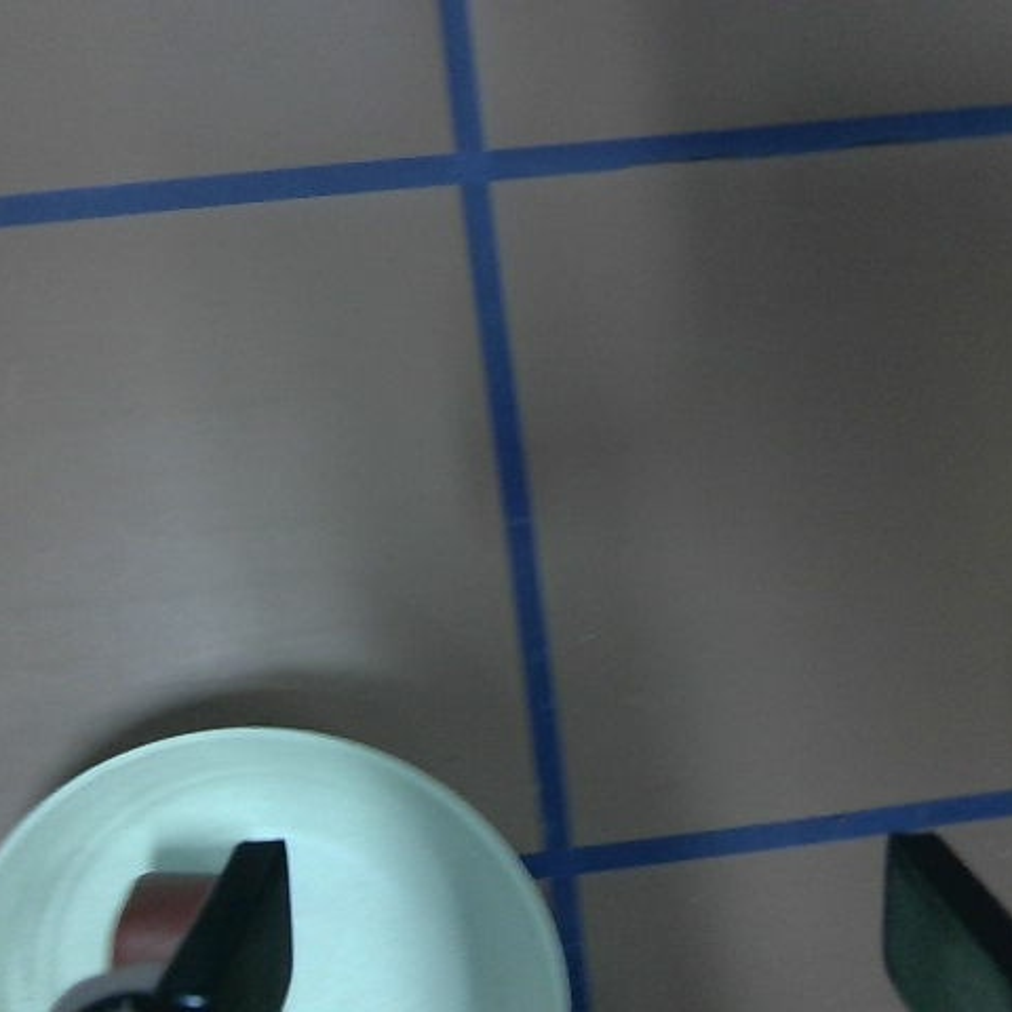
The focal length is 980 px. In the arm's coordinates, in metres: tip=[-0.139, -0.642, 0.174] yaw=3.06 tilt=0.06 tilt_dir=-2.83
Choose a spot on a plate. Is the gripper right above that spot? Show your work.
Plate: pixel (353, 844)
Going straight down, the gripper lands at: (513, 634)
Error right in the image ≈ -0.056 m
Error up in the image ≈ -0.071 m
Image right, in the arm's axes = (cos(yaw), sin(yaw)) = (cos(3.06), sin(3.06)) = (-0.997, 0.082)
Image up, in the arm's axes = (-sin(yaw), cos(yaw)) = (-0.082, -0.997)
Move = error right × image right + error up × image up = -0.056 × (-0.997, 0.082) + (-0.071) × (-0.082, -0.997) = (0.062, 0.066) m
New position = tip + move = (-0.139, -0.642) + (0.062, 0.066) = (-0.077, -0.576) m
Length of the move = √(0.062² + 0.066²) = 0.091 m
Lined up (within 0.02 m)? 0.091 ≥ 0.02, so no
